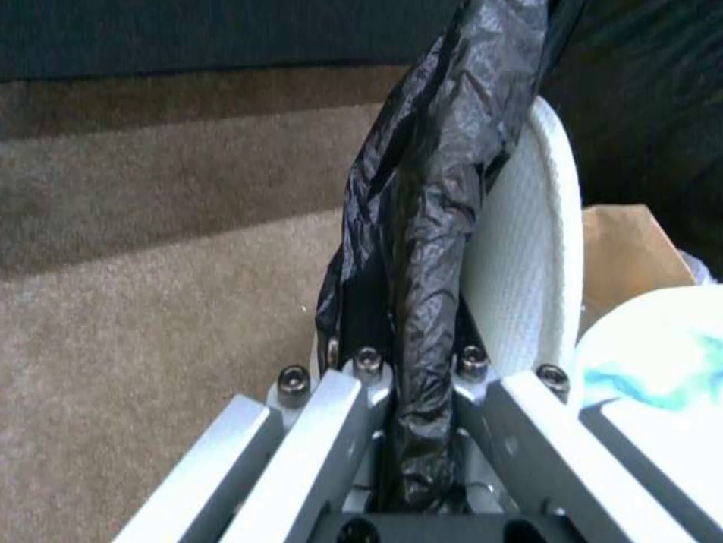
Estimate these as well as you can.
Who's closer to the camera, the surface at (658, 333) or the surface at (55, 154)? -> surface at (658, 333)
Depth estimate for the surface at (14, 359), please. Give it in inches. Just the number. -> 13.0
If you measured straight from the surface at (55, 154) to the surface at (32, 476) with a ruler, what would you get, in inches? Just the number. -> 9.9
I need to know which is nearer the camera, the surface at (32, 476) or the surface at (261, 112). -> surface at (32, 476)
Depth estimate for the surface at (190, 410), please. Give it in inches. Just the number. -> 14.0
